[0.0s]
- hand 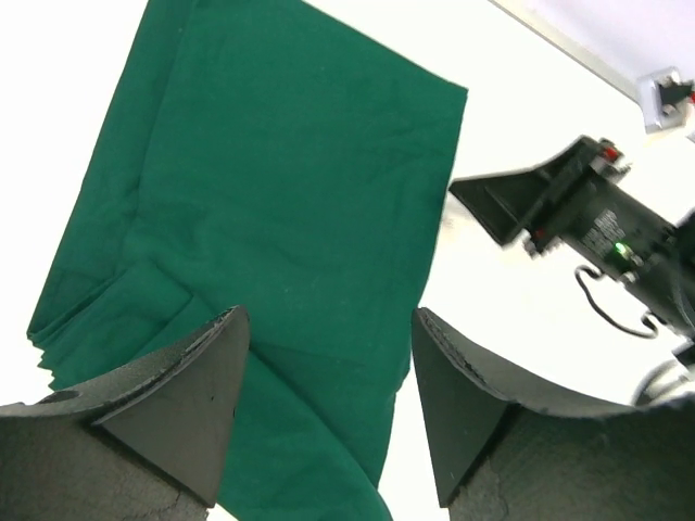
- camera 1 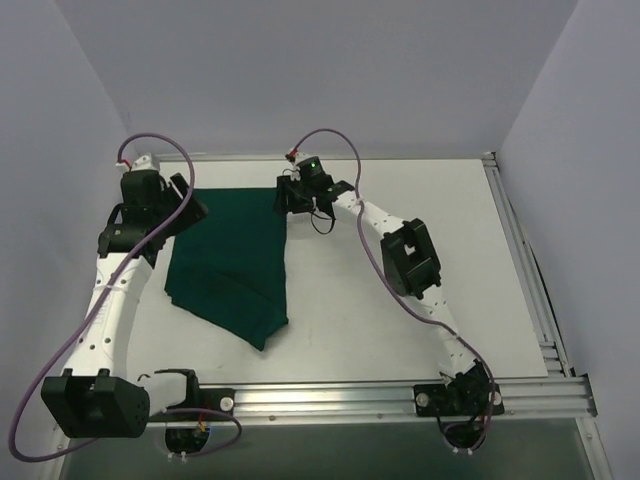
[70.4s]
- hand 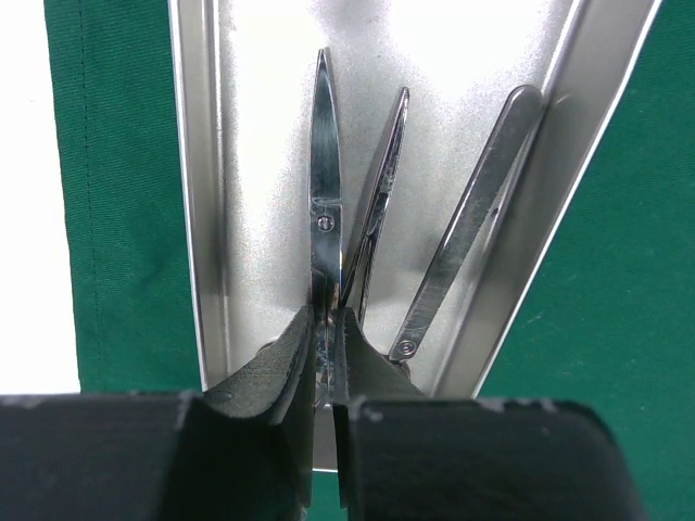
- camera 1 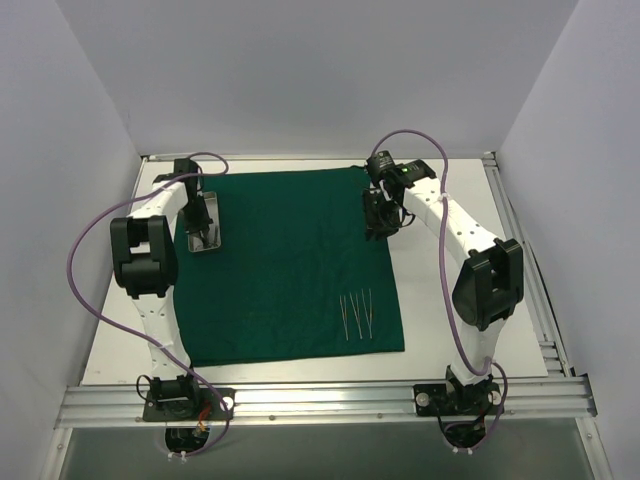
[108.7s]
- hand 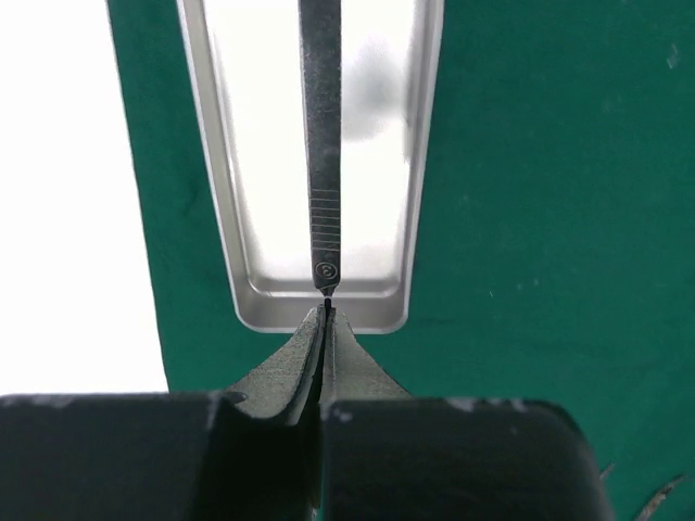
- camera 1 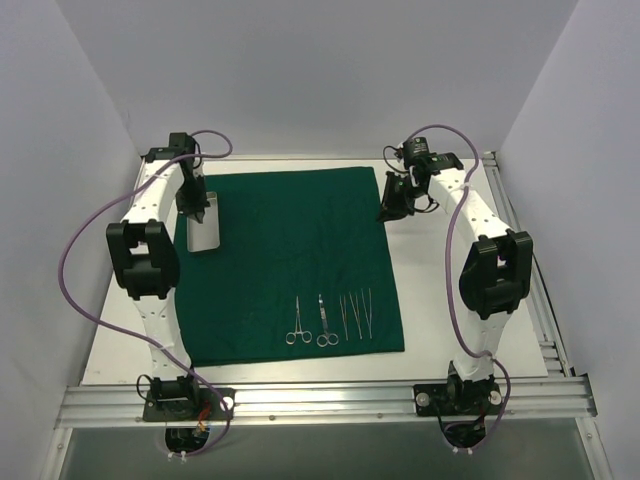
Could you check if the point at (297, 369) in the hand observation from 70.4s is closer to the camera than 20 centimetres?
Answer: Yes
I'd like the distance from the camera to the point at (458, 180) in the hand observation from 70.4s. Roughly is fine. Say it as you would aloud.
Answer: Thirteen centimetres
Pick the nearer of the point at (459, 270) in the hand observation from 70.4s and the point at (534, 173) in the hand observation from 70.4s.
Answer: The point at (534, 173) in the hand observation from 70.4s
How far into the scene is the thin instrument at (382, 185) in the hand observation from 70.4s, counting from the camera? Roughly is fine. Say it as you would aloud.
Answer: Thirteen centimetres
